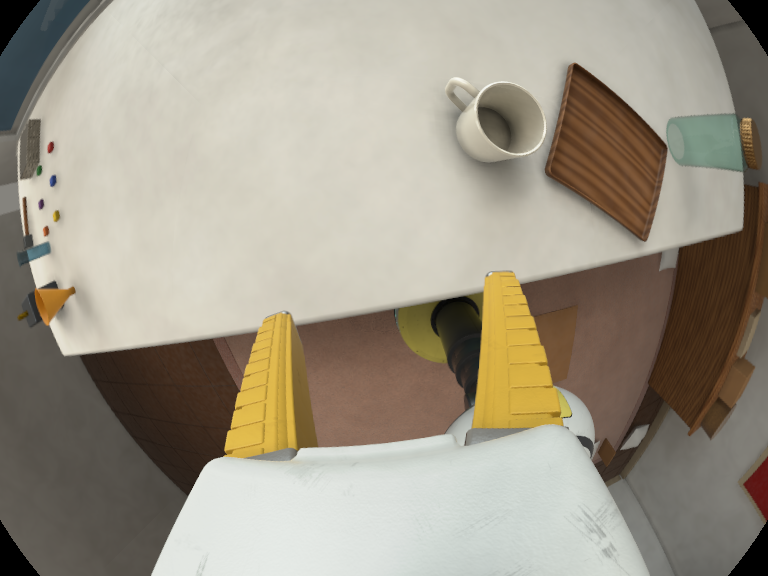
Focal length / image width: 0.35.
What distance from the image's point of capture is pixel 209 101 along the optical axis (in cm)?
29.6

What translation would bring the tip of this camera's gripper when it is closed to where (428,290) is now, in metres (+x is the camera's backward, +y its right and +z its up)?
(-0.232, 0.063, 0.011)

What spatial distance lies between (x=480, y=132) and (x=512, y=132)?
4.62 inches

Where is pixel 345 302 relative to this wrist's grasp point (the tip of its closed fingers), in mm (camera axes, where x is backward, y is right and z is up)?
(-241, -62, -7)

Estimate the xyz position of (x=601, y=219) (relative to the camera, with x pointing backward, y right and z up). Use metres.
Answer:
(-0.349, 0.373, 0.118)

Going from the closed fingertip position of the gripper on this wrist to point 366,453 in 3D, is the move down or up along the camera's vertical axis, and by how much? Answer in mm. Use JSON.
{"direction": "down", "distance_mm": 21}

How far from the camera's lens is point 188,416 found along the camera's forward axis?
1712mm

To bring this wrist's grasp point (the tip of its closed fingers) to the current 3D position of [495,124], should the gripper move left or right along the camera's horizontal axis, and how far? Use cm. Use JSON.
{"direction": "right", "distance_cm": 15.2}

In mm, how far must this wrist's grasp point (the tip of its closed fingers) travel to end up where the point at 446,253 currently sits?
238

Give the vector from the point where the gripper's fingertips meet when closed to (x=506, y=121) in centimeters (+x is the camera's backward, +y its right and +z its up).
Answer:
(-13.6, 16.9, 24.9)

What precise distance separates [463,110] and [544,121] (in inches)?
4.26

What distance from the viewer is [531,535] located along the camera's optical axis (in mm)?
22

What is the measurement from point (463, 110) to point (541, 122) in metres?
0.104

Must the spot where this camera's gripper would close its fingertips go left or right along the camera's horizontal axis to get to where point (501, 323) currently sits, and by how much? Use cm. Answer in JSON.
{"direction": "right", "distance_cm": 4.3}

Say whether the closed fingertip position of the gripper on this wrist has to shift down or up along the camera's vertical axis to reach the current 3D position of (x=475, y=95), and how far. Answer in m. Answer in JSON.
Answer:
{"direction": "up", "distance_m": 0.227}

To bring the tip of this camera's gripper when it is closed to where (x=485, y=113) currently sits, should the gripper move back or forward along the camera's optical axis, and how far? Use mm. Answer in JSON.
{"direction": "forward", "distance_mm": 134}

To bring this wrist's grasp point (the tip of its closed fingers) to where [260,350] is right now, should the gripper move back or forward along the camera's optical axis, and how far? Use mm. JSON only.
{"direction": "back", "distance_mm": 49}

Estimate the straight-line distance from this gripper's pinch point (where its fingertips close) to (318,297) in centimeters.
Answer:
26.1

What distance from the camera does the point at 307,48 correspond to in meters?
0.274

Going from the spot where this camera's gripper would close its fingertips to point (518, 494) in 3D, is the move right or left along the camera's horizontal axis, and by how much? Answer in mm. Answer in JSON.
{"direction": "right", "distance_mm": 18}
